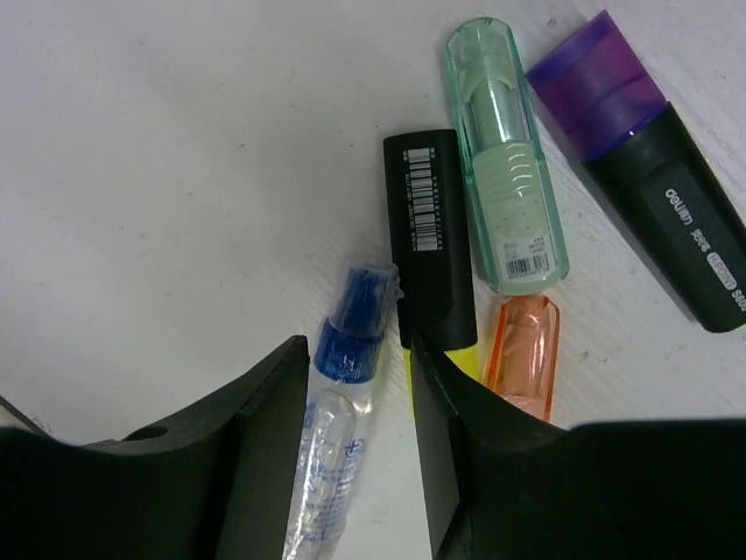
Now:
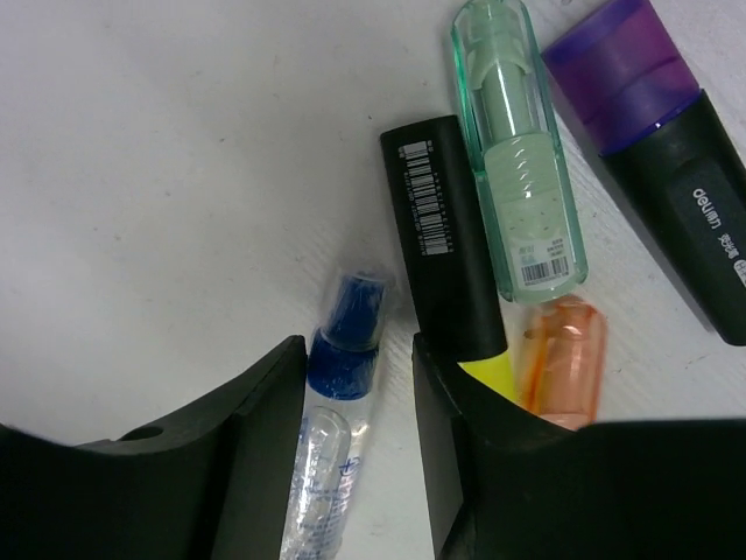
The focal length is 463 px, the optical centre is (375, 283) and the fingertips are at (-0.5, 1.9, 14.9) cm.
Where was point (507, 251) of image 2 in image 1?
[493, 247]
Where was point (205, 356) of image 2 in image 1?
[220, 346]
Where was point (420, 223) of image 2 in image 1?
[414, 221]
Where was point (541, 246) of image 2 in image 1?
[523, 243]
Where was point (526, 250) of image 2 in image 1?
[509, 246]
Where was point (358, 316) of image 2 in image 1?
[364, 305]
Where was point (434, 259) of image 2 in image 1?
[423, 255]
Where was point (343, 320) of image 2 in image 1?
[350, 309]
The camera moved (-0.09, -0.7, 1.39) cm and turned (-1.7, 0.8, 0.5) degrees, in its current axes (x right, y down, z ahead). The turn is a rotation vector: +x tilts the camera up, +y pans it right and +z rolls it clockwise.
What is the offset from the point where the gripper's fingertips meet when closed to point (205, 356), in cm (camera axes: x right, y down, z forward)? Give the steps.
Same point in image 1: (220, 346)
Lens distortion: small
Corrected for the turn = (220, 346) rotated by (1.7, -0.8, -0.5) degrees = (214, 334)
Disparity in y = 334 - 356 = -22 px
Pixels from centre = 334 - 283 = 51 px
Depth = (focal length * move down - pixels from centre * move ahead) / disparity = (463 * (-0.7) - 51 * 1.39) / (-22) = (-324.1 - 70.89) / (-22) = -394.99 / (-22) = 18.0 cm
Right of the camera = (x - centre x) * depth / focal length = (205 - 375) * 18.0 / 463 = -6.6 cm
Down from the camera = (y - centre y) * depth / focal length = (356 - 283) * 18.0 / 463 = 2.8 cm
Offset = (right, down, depth) - fingertips = (-6.6, 2.8, 18.0) - (-0.5, 1.9, 14.9) = (-6.1, 0.9, 3.1) cm
Between the fingers? no
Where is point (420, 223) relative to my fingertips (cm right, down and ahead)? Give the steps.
Same point in image 1: (414, 221)
Lens distortion: small
Corrected for the turn = (414, 221) rotated by (1.7, -0.8, -0.5) degrees = (407, 207)
Disparity in y = 207 - 223 = -16 px
Pixels from centre = 207 - 283 = -76 px
Depth = (focal length * move down - pixels from centre * move ahead) / disparity = (463 * (-0.7) - (-76) * 1.39) / (-16) = (-324.1 - (-105.64)) / (-16) = -218.46 / (-16) = 13.7 cm
Right of the camera = (x - centre x) * depth / focal length = (420 - 375) * 13.7 / 463 = 1.3 cm
Down from the camera = (y - centre y) * depth / focal length = (223 - 283) * 13.7 / 463 = -1.8 cm
Offset = (right, down, depth) - fingertips = (1.3, -1.8, 13.7) - (-0.5, 1.9, 14.9) = (1.8, -3.7, -1.2) cm
Between the fingers? no
